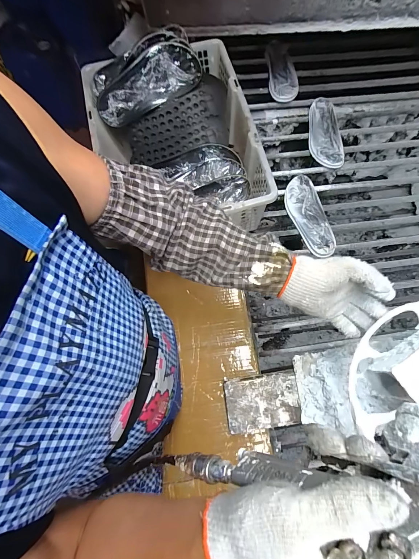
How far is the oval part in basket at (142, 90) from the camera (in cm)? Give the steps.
Edges: (97, 109), (196, 55)
Actual span ≈ 25.6 cm
Apparent span = √((196 − 97)² + (109 − 55)²) = 113 px
Focal length ≈ 270 px
Depth = focal length × actual span / apparent span = 270 × 25.6 / 113 = 61.2 cm
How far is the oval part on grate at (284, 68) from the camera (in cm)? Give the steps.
Edges: (279, 42), (285, 103)
Actual span ≈ 20.9 cm
Apparent span = √((285 − 279)² + (103 − 42)²) = 61 px
Depth = focal length × actual span / apparent span = 270 × 20.9 / 61 = 92.5 cm
